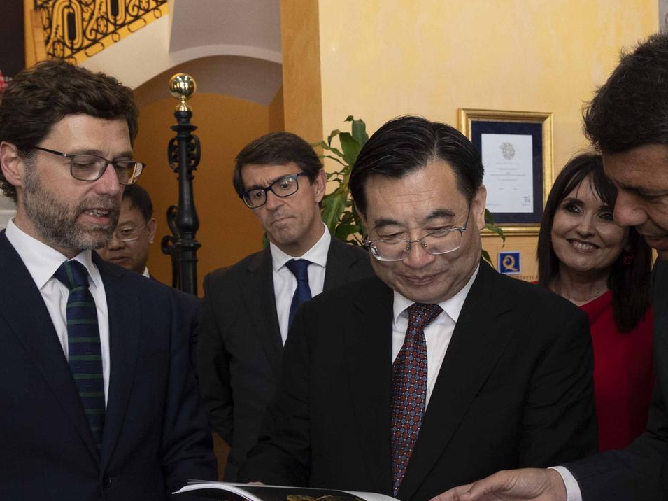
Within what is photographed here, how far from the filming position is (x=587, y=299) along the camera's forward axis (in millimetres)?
2643

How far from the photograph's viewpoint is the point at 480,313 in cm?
172

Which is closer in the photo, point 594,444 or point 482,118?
point 594,444

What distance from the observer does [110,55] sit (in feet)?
30.9

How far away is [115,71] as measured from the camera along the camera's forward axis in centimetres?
939

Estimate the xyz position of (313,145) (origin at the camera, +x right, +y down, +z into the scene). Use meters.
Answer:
(-0.10, -0.50, 4.67)

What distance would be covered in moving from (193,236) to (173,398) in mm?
2311

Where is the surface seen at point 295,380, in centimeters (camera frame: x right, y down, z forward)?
(-7, 25, 187)

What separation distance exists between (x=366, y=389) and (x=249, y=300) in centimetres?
149

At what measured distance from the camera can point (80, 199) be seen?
196 cm

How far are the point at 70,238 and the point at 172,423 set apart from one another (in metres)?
0.44

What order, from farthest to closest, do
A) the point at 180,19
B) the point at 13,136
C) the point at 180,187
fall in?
the point at 180,19 > the point at 180,187 > the point at 13,136

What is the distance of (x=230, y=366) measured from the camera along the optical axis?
127 inches

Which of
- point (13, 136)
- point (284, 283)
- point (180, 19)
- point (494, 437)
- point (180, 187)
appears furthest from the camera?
point (180, 19)

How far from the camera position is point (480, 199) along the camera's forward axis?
73.6 inches

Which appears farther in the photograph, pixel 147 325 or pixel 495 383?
pixel 147 325

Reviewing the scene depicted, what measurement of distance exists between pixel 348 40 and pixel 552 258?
2303mm

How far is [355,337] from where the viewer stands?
180 cm

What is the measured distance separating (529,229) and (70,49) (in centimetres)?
792

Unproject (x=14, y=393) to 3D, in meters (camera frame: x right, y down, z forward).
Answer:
(-0.58, 0.26, 1.80)

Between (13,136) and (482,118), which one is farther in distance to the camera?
(482,118)

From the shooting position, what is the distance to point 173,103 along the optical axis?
9.78 meters

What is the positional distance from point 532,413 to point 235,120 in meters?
8.74
